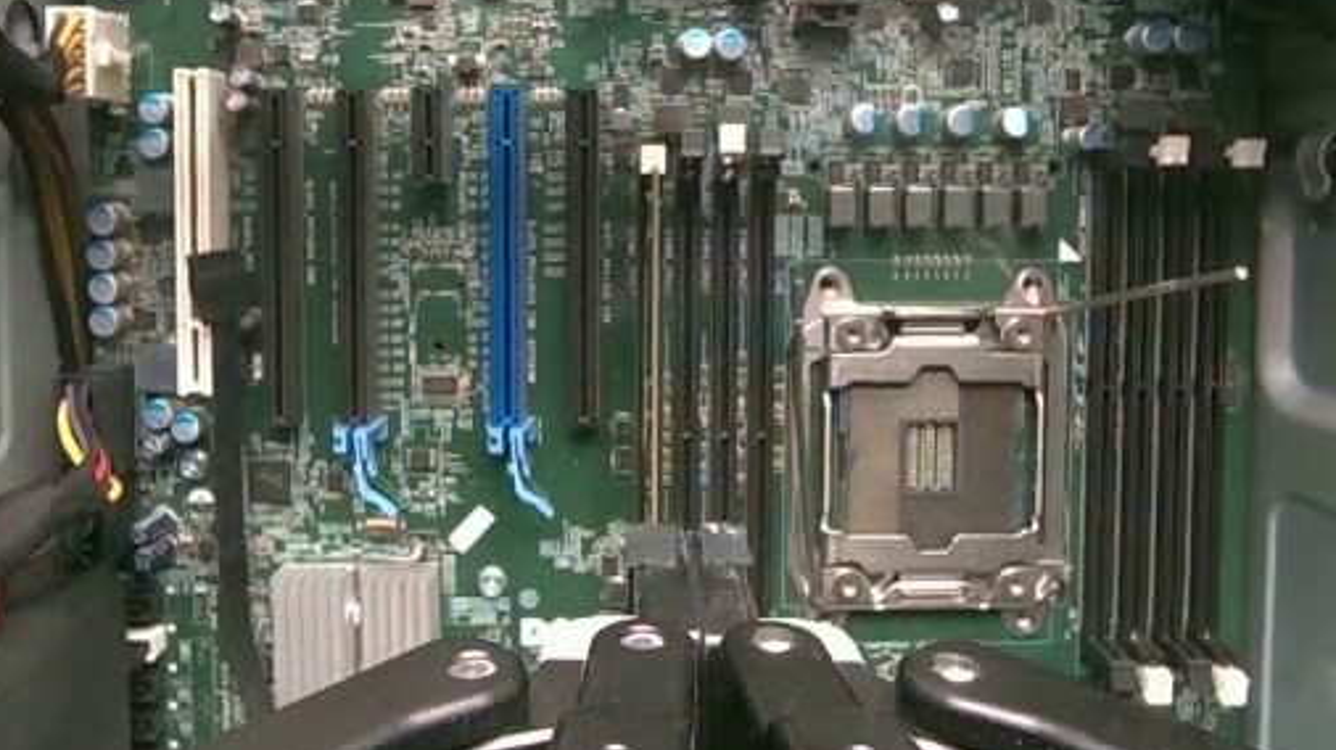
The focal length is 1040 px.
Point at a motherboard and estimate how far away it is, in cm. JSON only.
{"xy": [648, 228], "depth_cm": 28.6}
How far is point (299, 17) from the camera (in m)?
0.285
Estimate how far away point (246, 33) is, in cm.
28.6
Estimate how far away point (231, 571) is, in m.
0.287
